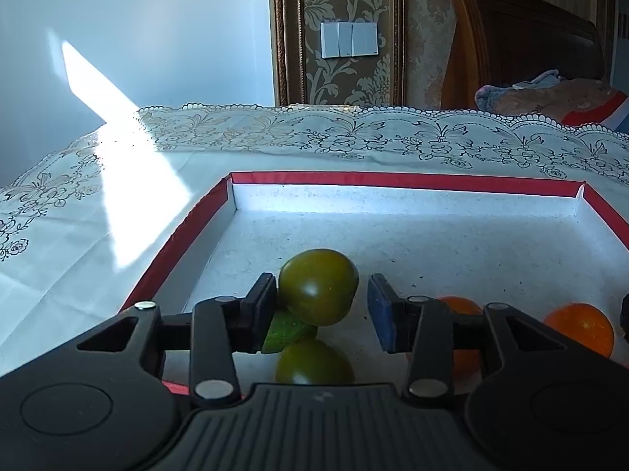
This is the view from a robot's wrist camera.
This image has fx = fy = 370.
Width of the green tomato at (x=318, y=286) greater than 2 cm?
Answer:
yes
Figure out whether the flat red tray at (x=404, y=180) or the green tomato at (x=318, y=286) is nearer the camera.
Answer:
the green tomato
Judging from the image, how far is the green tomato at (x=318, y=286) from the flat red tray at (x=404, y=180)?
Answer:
about 16.4 cm
